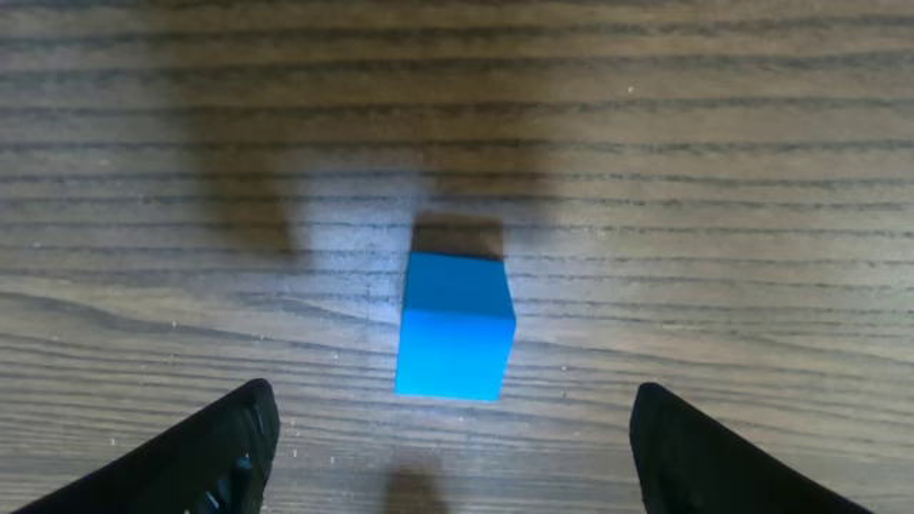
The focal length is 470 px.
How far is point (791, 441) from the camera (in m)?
0.17
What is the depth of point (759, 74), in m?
0.11
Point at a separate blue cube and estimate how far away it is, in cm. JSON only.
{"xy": [459, 326], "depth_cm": 10.5}
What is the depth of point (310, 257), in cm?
12.5
